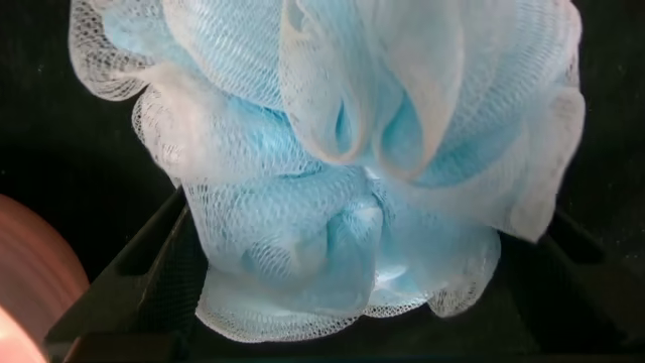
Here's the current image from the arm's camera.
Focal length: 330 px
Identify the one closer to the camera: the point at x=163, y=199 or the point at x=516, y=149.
the point at x=516, y=149
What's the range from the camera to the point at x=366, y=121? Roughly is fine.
0.07 m
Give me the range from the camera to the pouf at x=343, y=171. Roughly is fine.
0.08 m
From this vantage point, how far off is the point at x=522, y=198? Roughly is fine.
0.08 m
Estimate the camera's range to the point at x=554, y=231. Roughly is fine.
0.08 m
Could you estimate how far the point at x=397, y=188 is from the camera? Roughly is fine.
0.08 m
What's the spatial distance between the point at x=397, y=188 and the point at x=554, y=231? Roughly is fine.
0.04 m
